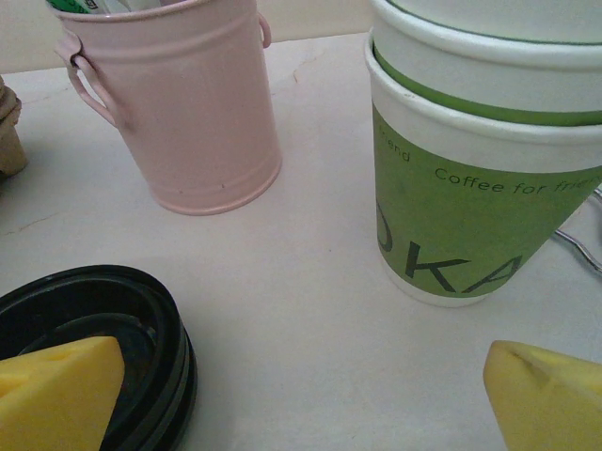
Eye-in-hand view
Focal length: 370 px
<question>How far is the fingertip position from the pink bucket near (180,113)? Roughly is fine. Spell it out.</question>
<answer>One hundred twenty-nine millimetres</answer>
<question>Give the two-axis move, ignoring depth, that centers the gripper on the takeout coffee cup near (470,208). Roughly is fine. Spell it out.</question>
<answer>Fifty-one millimetres to the right, twenty-seven millimetres up</answer>
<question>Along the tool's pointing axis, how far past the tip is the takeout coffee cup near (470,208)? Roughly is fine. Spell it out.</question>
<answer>Thirty-four millimetres</answer>
